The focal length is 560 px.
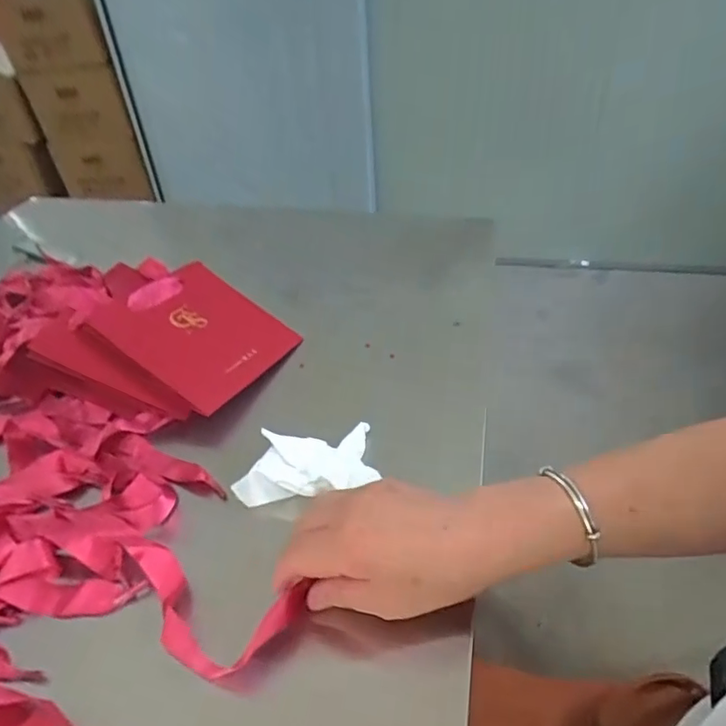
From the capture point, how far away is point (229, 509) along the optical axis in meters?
0.425

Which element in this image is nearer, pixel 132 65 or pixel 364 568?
pixel 364 568

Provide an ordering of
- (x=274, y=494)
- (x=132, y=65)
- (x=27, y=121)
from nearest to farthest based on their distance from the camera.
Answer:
(x=274, y=494), (x=132, y=65), (x=27, y=121)

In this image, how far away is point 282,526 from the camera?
42.3cm

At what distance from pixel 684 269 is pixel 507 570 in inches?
86.11

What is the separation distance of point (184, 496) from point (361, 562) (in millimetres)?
184

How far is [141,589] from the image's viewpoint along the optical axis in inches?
14.25

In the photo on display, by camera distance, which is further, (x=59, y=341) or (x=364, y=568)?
(x=59, y=341)

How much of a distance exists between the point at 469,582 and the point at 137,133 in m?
2.166

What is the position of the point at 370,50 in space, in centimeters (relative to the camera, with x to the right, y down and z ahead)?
(1.8, -75.6, 135.1)

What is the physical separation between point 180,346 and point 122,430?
0.291ft

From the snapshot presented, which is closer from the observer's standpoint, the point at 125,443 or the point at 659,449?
the point at 659,449

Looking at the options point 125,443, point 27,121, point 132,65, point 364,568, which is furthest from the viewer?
point 27,121

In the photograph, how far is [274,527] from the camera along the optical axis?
424mm

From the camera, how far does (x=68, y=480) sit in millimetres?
429

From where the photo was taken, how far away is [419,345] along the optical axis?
6.124 feet

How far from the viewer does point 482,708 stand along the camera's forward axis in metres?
0.450

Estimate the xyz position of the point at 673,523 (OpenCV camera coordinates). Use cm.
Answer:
(18.0, 9.3, 32.3)

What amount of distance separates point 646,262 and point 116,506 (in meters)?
2.225

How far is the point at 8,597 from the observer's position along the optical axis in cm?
34.9

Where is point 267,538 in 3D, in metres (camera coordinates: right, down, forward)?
(-0.073, 0.133, 0.425)

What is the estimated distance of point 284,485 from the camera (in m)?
0.399

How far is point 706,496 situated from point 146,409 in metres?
0.407
